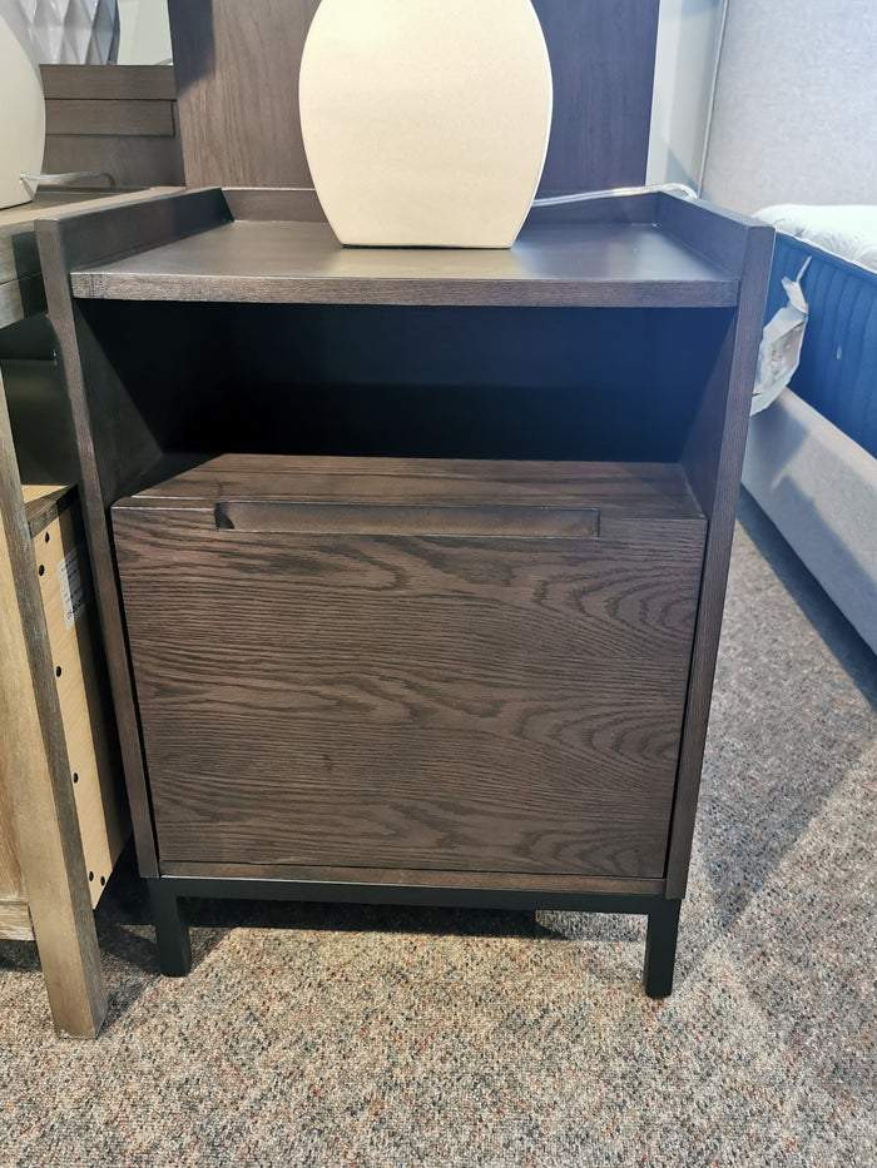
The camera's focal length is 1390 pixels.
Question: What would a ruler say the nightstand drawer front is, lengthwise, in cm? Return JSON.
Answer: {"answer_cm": 45.0}

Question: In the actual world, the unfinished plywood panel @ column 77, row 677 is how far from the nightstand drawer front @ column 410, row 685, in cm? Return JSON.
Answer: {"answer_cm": 28.1}

